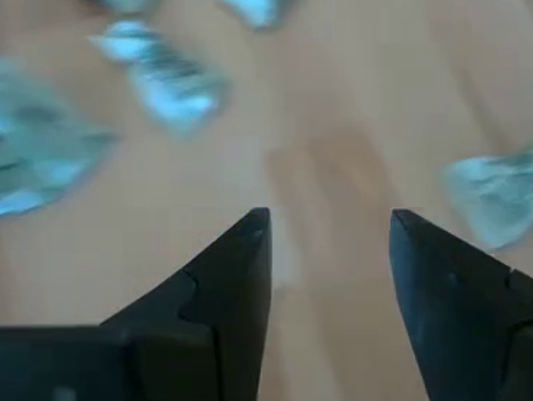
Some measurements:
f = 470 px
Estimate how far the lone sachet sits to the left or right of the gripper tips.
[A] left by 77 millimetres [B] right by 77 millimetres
B
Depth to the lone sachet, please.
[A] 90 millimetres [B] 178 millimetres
B
